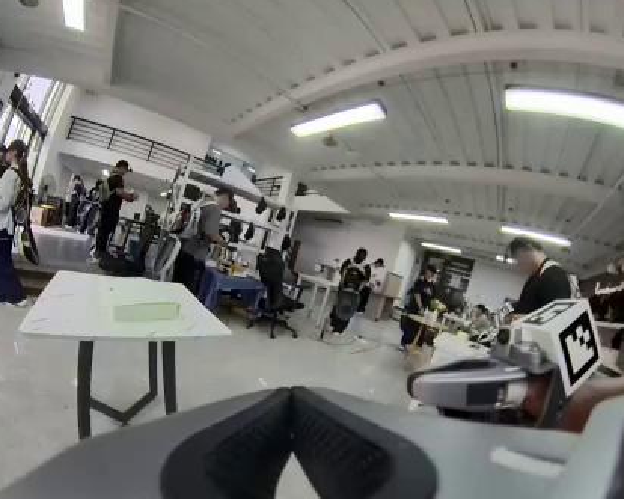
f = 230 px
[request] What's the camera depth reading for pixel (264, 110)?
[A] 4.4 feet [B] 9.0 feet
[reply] [B]
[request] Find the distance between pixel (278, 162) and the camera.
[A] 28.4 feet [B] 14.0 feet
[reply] [B]
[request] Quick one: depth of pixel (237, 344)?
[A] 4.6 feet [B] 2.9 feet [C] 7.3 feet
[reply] [C]
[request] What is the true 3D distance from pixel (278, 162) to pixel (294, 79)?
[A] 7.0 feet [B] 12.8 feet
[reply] [A]
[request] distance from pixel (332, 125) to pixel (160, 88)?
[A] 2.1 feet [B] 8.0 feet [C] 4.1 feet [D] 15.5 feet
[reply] [B]
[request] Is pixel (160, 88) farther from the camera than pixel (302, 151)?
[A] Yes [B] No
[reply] [B]
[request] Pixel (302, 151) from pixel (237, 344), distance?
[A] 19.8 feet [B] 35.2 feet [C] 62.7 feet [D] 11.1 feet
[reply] [D]
